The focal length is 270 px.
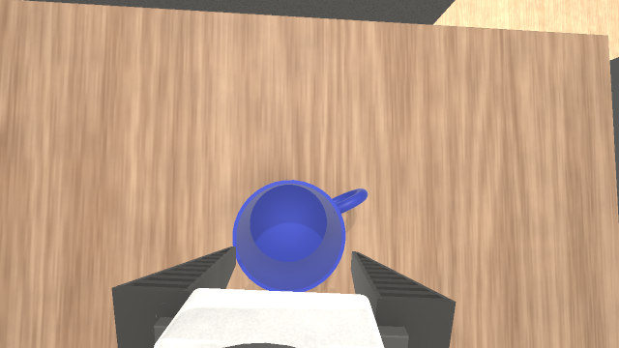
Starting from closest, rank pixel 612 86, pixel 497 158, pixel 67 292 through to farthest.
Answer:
pixel 67 292
pixel 497 158
pixel 612 86

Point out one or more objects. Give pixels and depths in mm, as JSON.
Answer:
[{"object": "mug", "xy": [292, 234], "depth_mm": 293}]

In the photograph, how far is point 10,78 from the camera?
0.915 ft

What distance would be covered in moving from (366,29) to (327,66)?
0.066m

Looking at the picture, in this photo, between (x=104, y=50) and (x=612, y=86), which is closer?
(x=104, y=50)

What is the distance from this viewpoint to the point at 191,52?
0.975ft

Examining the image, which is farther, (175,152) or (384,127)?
(384,127)

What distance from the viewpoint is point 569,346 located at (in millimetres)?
320

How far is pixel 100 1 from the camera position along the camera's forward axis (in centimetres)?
68.8

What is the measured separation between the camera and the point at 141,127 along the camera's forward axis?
0.946 feet

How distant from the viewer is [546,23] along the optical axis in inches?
54.40

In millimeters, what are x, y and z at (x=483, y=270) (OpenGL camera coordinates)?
(206, -114, -315)

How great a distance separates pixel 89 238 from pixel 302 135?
9.81 inches

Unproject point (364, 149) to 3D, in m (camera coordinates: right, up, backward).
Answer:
(0.064, 0.029, -0.309)

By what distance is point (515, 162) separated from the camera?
1.068ft

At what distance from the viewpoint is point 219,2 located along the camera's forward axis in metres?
0.690

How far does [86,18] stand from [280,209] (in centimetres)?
29.5

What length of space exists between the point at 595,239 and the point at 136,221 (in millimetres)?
541
